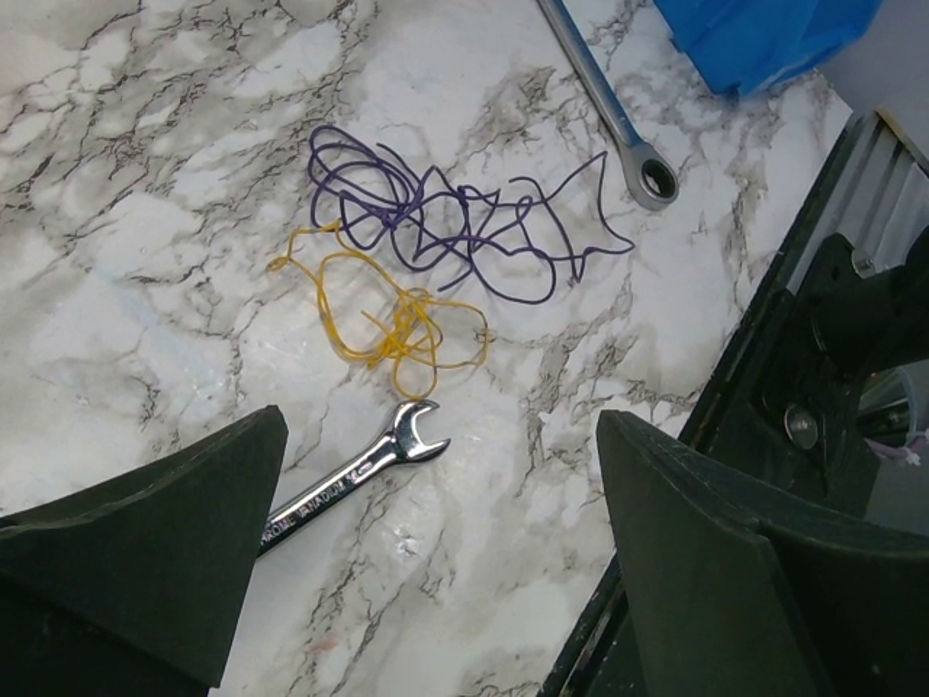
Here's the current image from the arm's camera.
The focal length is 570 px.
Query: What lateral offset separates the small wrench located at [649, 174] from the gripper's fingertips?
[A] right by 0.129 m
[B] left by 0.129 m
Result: A
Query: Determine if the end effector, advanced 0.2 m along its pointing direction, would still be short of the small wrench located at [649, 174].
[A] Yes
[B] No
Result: A
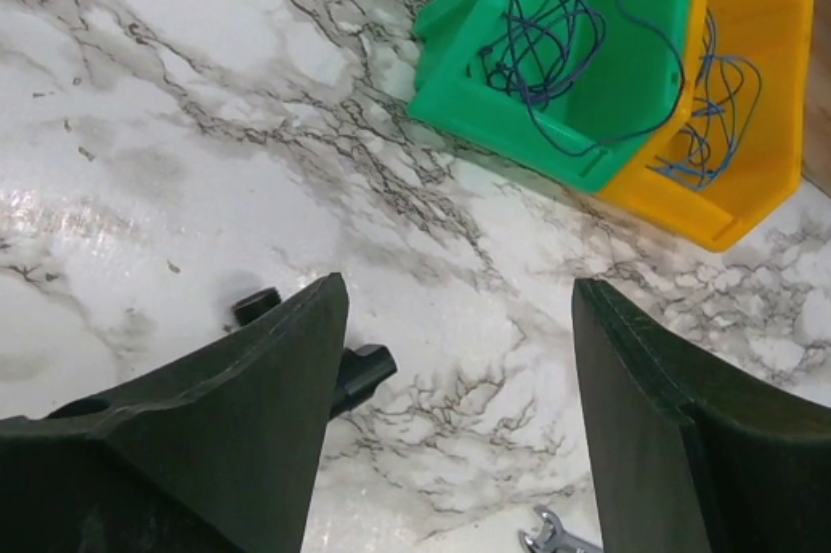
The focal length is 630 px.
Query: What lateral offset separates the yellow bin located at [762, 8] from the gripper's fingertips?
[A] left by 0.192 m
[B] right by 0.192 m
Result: B
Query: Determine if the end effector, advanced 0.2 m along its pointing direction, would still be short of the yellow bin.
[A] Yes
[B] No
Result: A
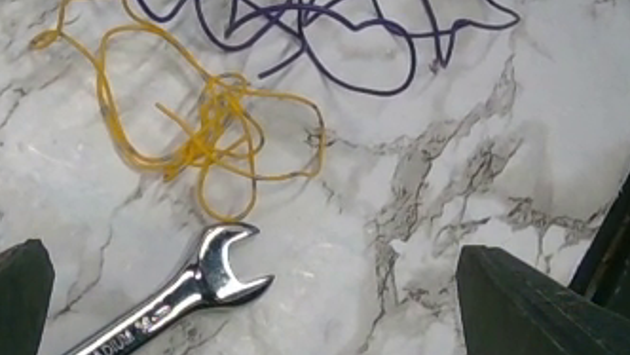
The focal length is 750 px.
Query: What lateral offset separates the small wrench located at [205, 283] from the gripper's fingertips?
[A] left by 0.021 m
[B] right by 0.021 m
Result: A
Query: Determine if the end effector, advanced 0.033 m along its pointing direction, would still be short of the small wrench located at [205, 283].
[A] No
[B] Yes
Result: B
